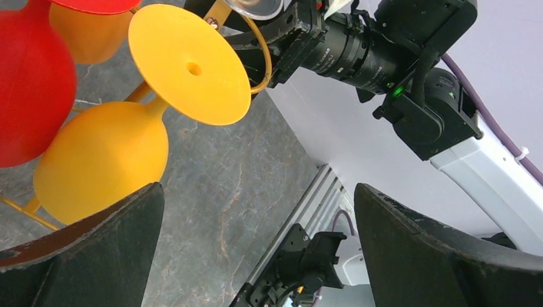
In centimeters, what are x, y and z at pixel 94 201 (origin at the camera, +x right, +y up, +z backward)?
(-12.0, -3.3, -22.2)

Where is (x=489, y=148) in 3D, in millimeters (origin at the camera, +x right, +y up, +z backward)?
(203, 5, -311)

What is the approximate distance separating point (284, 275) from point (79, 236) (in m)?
0.554

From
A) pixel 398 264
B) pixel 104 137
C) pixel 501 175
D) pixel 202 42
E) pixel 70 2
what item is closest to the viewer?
pixel 398 264

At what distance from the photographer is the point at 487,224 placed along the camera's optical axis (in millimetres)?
733

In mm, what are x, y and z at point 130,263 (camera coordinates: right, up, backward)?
(-47, -37, -109)

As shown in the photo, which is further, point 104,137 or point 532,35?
point 532,35

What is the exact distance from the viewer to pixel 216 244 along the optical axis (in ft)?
1.815

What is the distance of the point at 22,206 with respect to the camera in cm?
38.1

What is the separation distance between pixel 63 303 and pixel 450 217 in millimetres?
836

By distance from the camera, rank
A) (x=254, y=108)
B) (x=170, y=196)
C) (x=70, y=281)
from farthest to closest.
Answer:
1. (x=254, y=108)
2. (x=170, y=196)
3. (x=70, y=281)

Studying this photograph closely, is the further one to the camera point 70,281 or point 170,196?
point 170,196

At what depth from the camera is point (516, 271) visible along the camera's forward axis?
5.6 cm

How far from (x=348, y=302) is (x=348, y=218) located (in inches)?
7.66

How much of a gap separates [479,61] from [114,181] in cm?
61.1

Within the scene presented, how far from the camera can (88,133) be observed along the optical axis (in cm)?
20.9

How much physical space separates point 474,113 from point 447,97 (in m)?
0.045

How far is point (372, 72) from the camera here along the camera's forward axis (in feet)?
0.977

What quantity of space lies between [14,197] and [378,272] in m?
0.427

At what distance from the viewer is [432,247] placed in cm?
8.2

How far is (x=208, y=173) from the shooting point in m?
0.584

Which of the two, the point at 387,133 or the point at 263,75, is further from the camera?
the point at 387,133

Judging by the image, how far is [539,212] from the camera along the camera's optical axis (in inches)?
12.73
